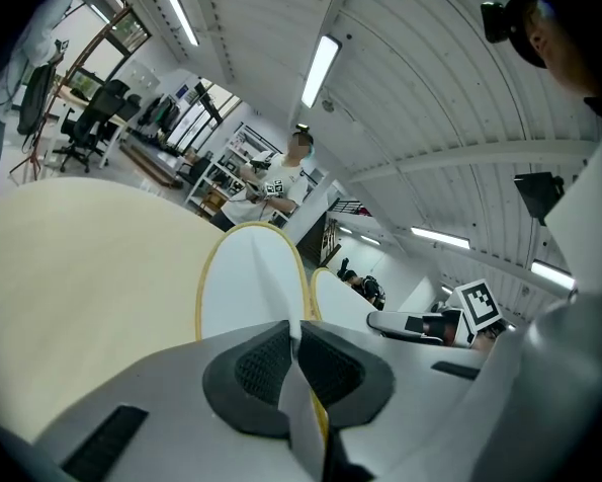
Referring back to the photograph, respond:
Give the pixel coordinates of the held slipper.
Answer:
(253, 287)

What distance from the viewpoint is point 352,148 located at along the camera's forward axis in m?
2.708

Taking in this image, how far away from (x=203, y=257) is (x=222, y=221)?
80.2cm

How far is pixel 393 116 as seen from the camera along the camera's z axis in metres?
1.498

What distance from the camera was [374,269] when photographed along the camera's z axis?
5400 mm

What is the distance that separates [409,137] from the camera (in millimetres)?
1588

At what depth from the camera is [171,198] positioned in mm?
2220

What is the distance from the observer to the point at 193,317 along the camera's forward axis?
0.241 meters

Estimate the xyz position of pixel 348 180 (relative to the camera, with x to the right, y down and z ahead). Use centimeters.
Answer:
(118.0, -149.4, 359.4)

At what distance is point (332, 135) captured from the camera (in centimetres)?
273.6

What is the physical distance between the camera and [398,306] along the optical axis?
12.736 ft

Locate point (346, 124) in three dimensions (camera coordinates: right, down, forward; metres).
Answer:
(0.782, -1.982, 2.201)

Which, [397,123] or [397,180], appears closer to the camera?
[397,123]

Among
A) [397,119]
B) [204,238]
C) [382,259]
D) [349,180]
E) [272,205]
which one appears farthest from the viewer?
[382,259]

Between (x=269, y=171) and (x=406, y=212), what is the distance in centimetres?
338.7

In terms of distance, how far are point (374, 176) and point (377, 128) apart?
984 mm

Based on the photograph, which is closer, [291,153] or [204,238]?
[204,238]

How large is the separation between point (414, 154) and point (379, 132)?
598 millimetres
